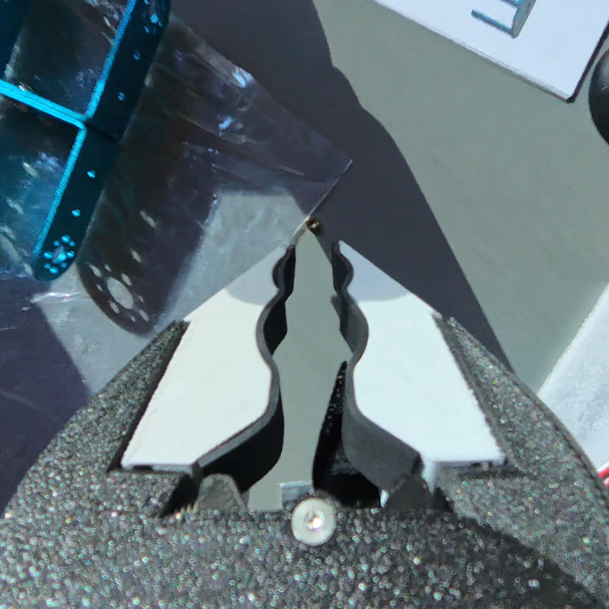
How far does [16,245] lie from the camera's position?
16.8 centimetres

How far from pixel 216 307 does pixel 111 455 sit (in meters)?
0.04

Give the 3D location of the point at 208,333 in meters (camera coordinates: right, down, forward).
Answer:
(-0.023, 0.007, 0.091)

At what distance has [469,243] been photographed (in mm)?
170

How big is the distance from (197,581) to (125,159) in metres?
0.17

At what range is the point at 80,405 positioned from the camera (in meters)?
0.18

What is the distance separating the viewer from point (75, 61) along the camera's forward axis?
6.22 inches

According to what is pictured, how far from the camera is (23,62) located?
158mm

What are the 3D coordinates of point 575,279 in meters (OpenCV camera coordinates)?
(0.130, -0.013, 0.172)

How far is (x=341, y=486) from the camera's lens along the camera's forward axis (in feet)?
0.59

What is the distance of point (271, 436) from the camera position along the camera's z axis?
74 mm

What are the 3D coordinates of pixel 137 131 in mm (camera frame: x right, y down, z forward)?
(-73, -77, 162)

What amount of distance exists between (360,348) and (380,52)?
140 millimetres

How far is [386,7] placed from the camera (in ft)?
0.51

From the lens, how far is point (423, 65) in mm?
159
